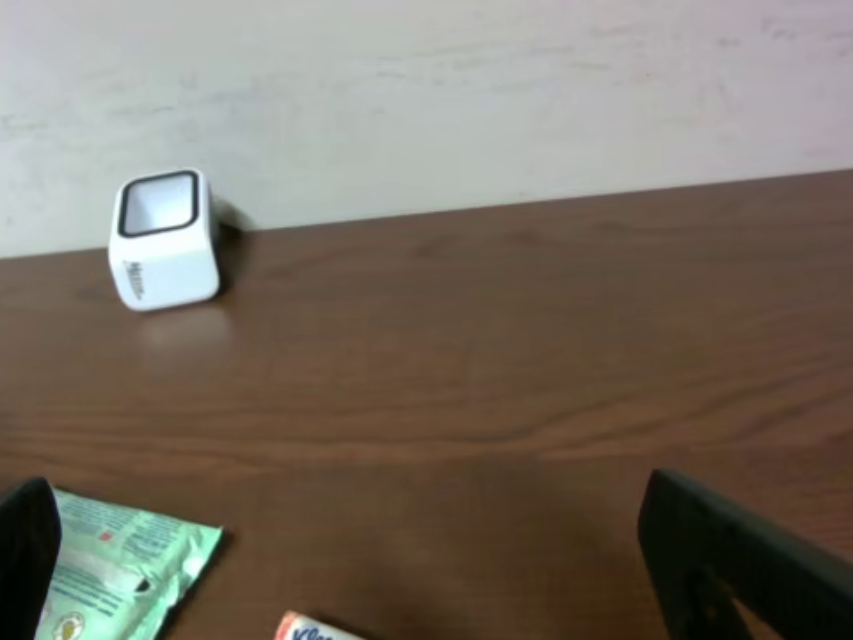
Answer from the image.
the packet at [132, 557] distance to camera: 26cm
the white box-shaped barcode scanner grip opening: 9cm
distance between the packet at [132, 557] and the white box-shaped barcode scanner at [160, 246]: 28cm
